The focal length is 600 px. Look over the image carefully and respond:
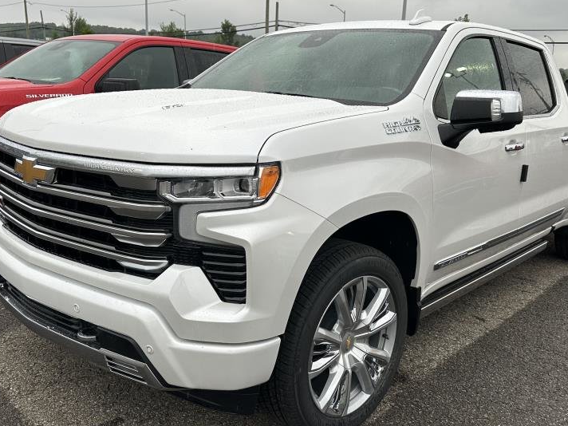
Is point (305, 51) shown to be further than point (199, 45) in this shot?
No

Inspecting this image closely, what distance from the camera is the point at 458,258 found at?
10.3 ft

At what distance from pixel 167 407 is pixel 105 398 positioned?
0.98 feet

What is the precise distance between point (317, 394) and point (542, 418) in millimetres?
1119

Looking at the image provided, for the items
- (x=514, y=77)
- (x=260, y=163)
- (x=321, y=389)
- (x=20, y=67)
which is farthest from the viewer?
(x=20, y=67)

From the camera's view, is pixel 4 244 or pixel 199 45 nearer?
pixel 4 244

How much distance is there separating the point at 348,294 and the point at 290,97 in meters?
0.98

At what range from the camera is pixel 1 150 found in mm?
2645

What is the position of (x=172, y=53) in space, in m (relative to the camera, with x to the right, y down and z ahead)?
(-1.12, -1.60, 5.94)

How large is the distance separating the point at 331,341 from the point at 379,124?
0.91m

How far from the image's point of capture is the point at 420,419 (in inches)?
108

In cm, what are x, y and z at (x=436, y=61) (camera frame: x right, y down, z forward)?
(76, -75, 295)

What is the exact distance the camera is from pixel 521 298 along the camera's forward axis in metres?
4.39

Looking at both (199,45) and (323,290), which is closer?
(323,290)

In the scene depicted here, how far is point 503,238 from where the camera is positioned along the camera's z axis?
358 cm

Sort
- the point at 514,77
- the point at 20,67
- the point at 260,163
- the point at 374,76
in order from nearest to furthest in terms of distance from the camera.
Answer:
the point at 260,163 < the point at 374,76 < the point at 514,77 < the point at 20,67

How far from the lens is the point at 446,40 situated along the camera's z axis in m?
3.09

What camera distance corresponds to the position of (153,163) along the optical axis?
1.99 meters

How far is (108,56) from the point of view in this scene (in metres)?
5.27

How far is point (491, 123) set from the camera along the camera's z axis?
2.76 meters

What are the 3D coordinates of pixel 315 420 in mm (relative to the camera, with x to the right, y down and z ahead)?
(124, 820, 2393)

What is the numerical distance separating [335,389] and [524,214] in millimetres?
1947

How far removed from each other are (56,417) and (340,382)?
4.11 ft
